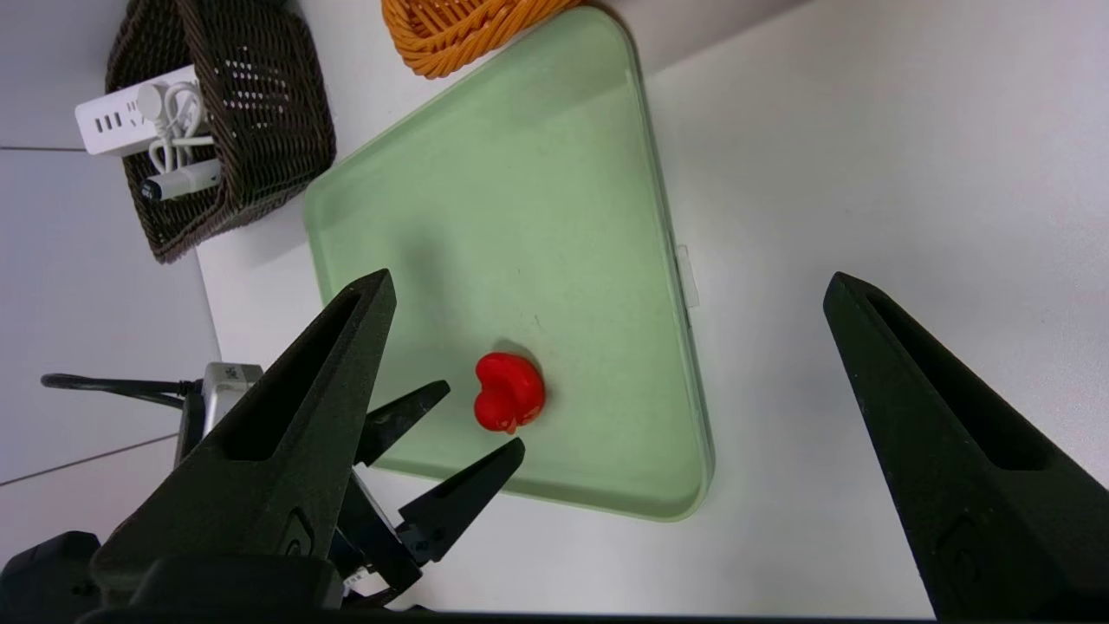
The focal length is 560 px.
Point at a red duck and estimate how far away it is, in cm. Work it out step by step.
Position in the image: (509, 393)
Edges: (481, 391), (545, 394)
Span in the image = sqrt((545 - 481)^2 + (394 - 391)^2) = 64 px
Physical span ≈ 3.9 cm
Depth = focal length * physical span / span in the image = 560 * 3.9 / 64 = 34.1 cm
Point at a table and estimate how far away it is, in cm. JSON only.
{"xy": [866, 173], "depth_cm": 21.4}
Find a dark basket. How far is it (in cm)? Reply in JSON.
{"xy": [261, 112], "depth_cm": 42.6}
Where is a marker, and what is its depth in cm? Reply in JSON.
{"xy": [183, 183], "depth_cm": 38.3}
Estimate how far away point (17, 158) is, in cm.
70.0
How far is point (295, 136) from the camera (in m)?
0.45
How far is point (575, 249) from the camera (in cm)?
31.7
